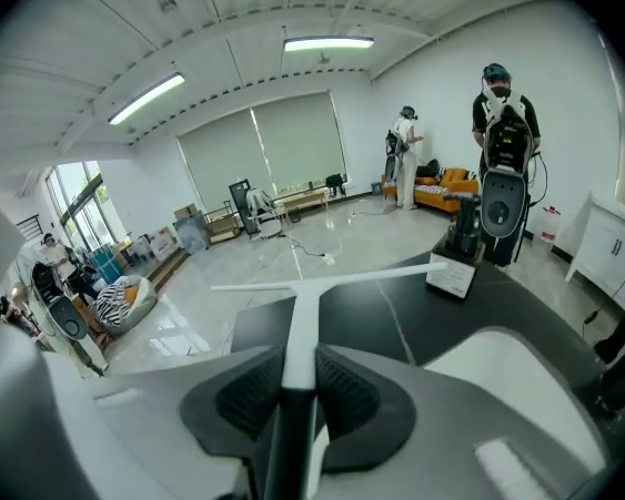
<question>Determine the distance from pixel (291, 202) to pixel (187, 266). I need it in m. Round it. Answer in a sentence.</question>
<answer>In the real scene, pixel (291, 202) and pixel (187, 266) are separated by 2.51 m, point to point.</answer>
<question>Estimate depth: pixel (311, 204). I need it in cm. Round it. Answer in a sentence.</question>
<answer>In this image, the depth of pixel (311, 204) is roughly 438 cm.</answer>
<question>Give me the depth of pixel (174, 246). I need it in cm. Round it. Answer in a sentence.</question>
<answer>The distance from the camera to pixel (174, 246) is 346 cm.</answer>
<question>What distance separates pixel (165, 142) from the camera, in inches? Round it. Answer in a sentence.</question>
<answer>Along the camera's viewing axis, pixel (165, 142) is 109 in out.</answer>
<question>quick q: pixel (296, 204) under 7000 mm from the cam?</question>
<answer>Yes.</answer>
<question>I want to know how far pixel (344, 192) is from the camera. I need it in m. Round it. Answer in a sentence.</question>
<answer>The estimated depth of pixel (344, 192) from the camera is 4.16 m.</answer>
